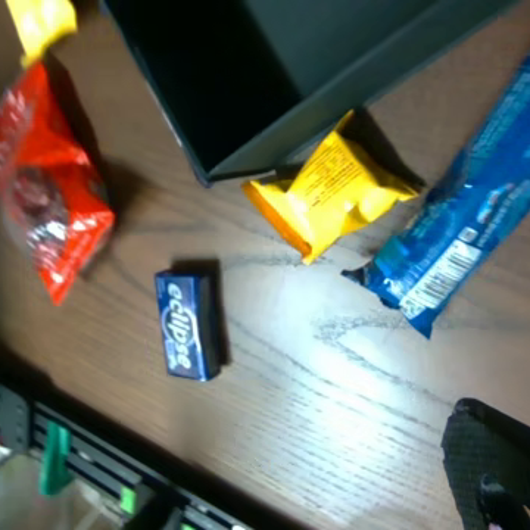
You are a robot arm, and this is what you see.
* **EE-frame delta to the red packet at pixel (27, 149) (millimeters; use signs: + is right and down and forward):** -139, -1, 287
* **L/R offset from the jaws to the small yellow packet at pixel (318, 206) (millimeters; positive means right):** 58
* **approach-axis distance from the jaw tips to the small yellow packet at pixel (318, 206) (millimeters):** 178
